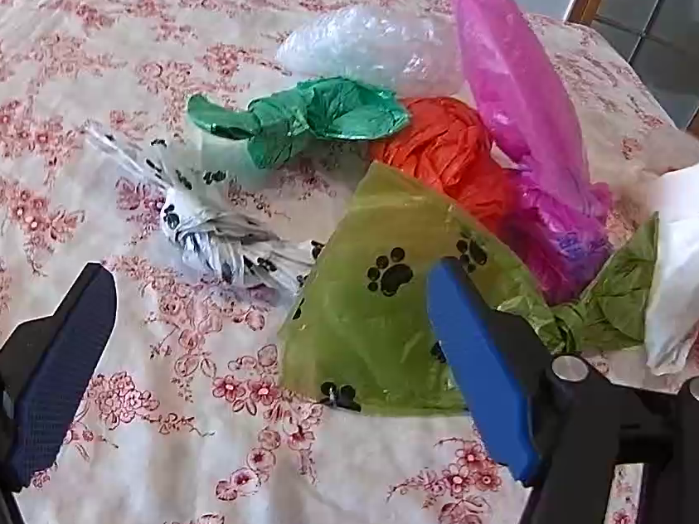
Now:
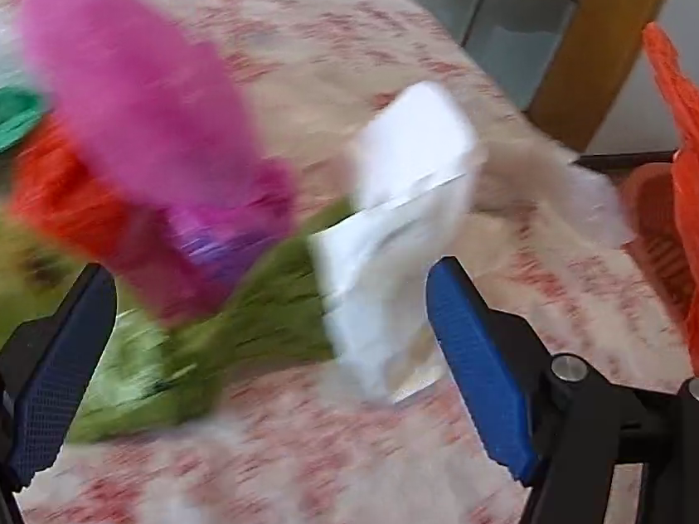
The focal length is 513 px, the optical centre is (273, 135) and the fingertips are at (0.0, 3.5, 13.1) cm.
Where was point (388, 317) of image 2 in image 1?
[682, 313]
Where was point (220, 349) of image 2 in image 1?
[579, 331]
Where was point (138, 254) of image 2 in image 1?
[517, 246]
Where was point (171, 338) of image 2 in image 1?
[554, 320]
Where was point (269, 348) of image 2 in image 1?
[594, 335]
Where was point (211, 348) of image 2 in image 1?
[575, 330]
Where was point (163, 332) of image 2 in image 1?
[549, 315]
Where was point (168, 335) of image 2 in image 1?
[552, 317]
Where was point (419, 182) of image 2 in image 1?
out of view
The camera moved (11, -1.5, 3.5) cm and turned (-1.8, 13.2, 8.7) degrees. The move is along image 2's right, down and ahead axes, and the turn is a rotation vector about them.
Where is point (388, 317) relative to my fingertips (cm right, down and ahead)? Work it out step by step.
Same point in image 1: (682, 313)
Lens distortion: too large to triangulate
Depth by eye ≈ 17.5 cm
Right of the camera ≈ 4.2 cm
Down from the camera ≈ 6.7 cm
Offset = (right, down, depth) − fingertips = (4.2, 6.7, 17.5) − (0.0, 3.5, 13.1) = (4.2, 3.2, 4.4) cm
Between the fingers? no
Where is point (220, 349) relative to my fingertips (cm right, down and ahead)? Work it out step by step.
Same point in image 1: (579, 331)
Lens distortion: too large to triangulate
Depth by eye ≈ 16.2 cm
Right of the camera ≈ -1.8 cm
Down from the camera ≈ 7.2 cm
Offset = (right, down, depth) − fingertips = (-1.8, 7.2, 16.2) − (0.0, 3.5, 13.1) = (-1.8, 3.7, 3.1) cm
Between the fingers? no
